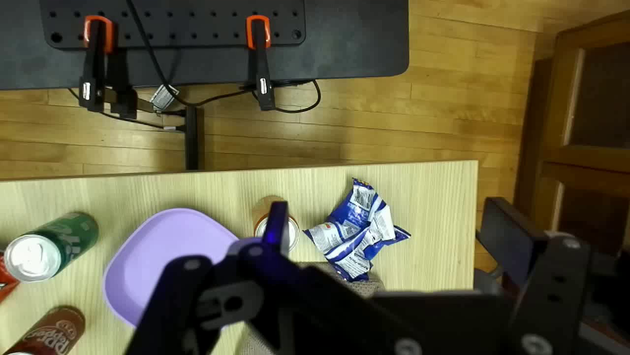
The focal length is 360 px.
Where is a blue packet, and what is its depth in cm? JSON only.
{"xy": [362, 231], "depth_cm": 50.3}
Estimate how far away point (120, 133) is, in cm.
115.0
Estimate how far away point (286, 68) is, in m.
0.481
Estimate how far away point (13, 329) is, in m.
0.494
